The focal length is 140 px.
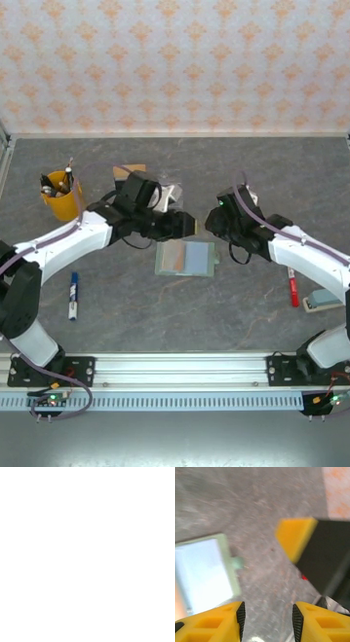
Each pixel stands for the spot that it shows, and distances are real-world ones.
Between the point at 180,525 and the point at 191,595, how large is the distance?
0.094 meters

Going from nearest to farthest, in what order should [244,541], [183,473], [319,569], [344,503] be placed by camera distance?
[319,569] < [183,473] < [244,541] < [344,503]

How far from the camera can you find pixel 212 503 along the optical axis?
216 millimetres

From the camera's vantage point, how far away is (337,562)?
9.2 centimetres

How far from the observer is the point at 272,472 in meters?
0.310

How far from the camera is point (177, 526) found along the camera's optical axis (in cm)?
18.3

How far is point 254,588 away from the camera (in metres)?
0.277

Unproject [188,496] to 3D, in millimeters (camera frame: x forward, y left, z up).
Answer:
(191, 98, 76)

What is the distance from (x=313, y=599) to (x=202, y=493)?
1.376 feet

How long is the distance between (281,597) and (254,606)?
0.272ft

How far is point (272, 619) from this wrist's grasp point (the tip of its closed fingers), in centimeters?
24.5

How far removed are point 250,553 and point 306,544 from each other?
177 mm

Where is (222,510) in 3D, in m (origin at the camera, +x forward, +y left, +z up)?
(0.227, 0.062, 0.069)

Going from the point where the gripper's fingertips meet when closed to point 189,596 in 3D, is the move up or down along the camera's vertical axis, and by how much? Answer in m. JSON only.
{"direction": "down", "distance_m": 0.020}

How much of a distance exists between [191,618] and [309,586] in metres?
0.412

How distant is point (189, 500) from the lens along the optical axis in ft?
0.633

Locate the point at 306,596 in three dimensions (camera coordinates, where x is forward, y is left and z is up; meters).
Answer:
(0.421, -0.132, -0.126)

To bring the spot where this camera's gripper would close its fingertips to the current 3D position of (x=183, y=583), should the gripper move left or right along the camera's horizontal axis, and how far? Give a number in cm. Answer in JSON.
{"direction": "left", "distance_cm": 10.5}

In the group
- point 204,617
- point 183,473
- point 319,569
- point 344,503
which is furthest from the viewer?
point 344,503

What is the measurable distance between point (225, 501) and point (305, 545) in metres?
0.177

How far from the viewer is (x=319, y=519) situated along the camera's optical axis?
9.5cm

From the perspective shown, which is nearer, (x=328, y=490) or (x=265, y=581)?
(x=265, y=581)

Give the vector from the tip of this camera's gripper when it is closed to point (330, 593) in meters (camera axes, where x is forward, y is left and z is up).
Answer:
(0.007, -0.045, 0.007)

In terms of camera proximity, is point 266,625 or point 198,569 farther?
point 266,625

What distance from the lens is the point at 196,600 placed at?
0.197 metres

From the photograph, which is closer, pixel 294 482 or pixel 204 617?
pixel 204 617
